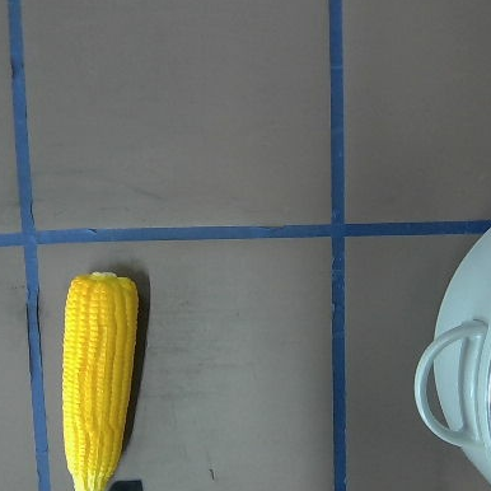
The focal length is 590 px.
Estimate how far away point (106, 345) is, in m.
0.423
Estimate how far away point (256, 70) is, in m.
0.443
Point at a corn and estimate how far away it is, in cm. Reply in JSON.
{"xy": [101, 300], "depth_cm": 42.0}
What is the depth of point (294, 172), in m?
0.450
